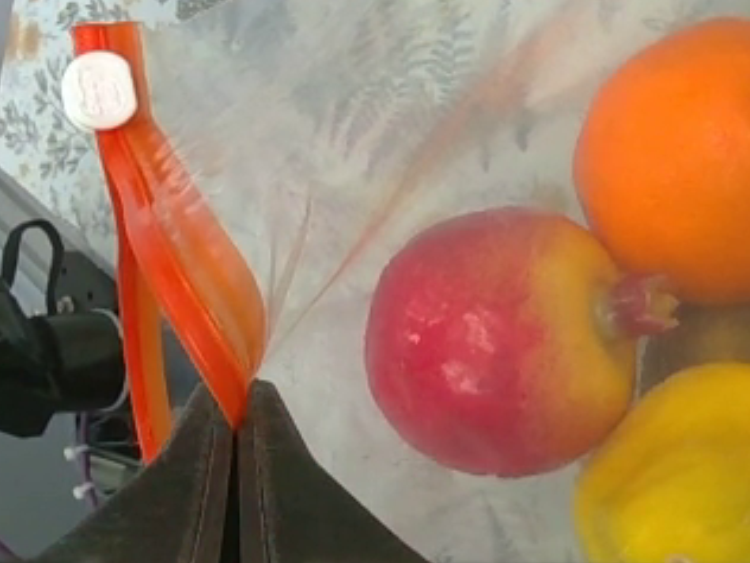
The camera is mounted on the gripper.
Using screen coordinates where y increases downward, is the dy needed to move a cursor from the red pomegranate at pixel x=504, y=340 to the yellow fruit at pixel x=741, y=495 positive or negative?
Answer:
positive
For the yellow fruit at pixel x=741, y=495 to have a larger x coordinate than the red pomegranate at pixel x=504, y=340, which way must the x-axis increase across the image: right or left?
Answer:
right
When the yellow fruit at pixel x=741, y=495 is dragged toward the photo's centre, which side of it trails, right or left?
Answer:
right
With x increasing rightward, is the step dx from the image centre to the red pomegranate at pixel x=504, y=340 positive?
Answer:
yes
